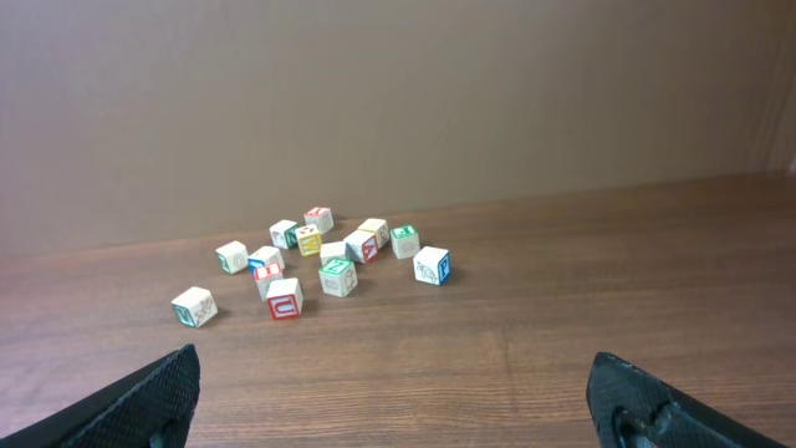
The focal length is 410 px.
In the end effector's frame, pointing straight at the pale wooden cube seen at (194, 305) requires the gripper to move down.
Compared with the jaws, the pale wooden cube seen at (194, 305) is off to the left.
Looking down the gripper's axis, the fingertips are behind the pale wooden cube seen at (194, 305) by 283 millimetres.
